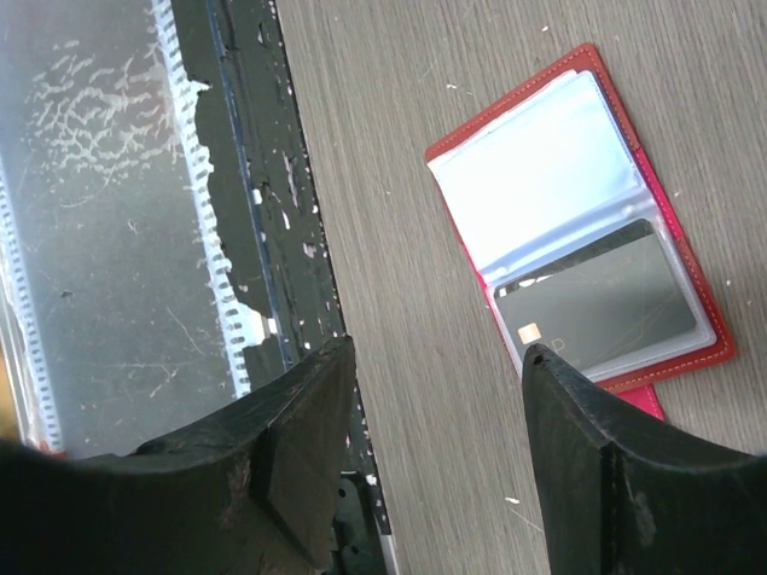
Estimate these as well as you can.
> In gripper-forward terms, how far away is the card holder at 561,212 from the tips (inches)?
About 4.3 in
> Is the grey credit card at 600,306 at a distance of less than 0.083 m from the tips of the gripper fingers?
No
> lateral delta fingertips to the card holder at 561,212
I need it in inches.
Right 2.3 in
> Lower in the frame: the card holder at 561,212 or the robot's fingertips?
The robot's fingertips
